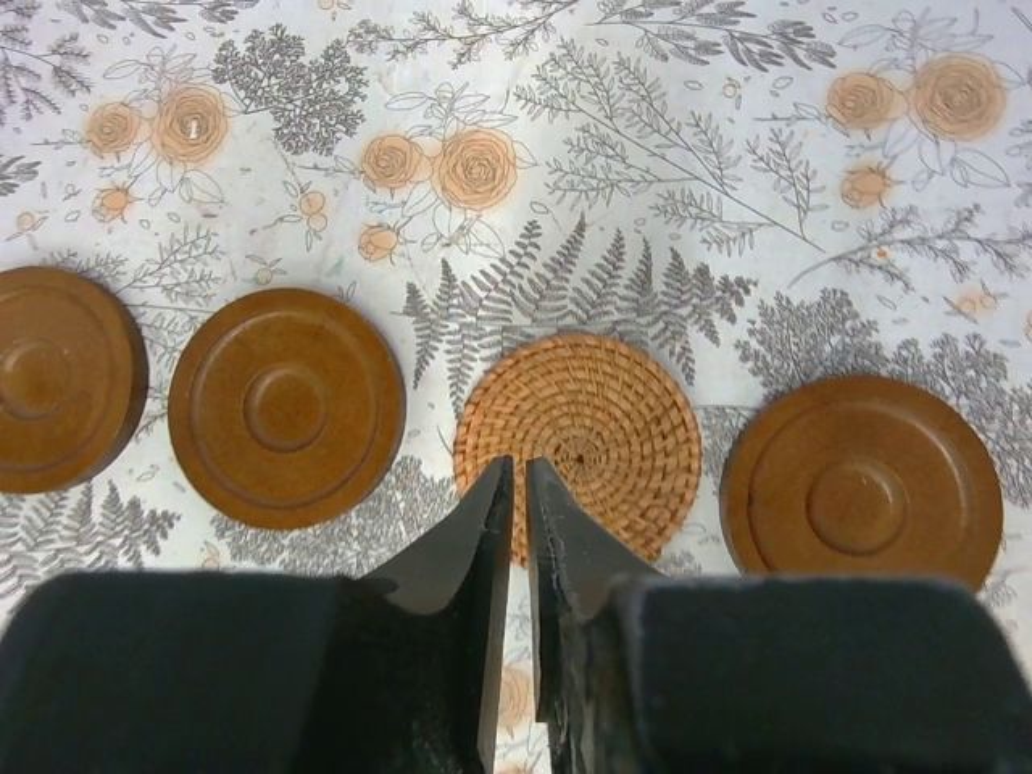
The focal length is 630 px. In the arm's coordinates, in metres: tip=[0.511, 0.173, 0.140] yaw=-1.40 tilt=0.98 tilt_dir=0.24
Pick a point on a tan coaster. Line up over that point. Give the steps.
Tan coaster: at (586, 402)
Spot straight below the gripper: (551, 468)
Gap right in the picture ≈ 0.016 m
Gap up in the picture ≈ 0.029 m
Picture right, in the arm's axes = (cos(yaw), sin(yaw)) = (cos(-1.40), sin(-1.40)) = (0.170, -0.985)
Picture up, in the arm's axes = (-sin(yaw), cos(yaw)) = (0.985, 0.170)
Move = gap right × picture right + gap up × picture up = 0.016 × (0.170, -0.985) + 0.029 × (0.985, 0.170) = (0.031, -0.011) m
Goal = tip + move = (0.511, 0.173) + (0.031, -0.011) = (0.542, 0.162) m
Distance to move = √(0.031² + (-0.011)²) = 0.033 m
Lined up to begin with (within 0.02 m)? 0.033 ≥ 0.02, so no
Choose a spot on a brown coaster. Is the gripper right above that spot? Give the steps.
Brown coaster: at (287, 391)
Spot straight below the gripper: (551, 468)
Gap right in the picture ≈ -0.120 m
Gap up in the picture ≈ 0.035 m
Picture right, in the arm's axes = (cos(yaw), sin(yaw)) = (cos(-1.40), sin(-1.40)) = (0.170, -0.985)
Picture up, in the arm's axes = (-sin(yaw), cos(yaw)) = (0.985, 0.170)
Move = gap right × picture right + gap up × picture up = -0.120 × (0.170, -0.985) + 0.035 × (0.985, 0.170) = (0.014, 0.124) m
Goal = tip + move = (0.511, 0.173) + (0.014, 0.124) = (0.525, 0.297) m
Distance to move = √(0.014² + 0.124²) = 0.125 m
Lined up (within 0.02 m)? 0.125 ≥ 0.02, so no
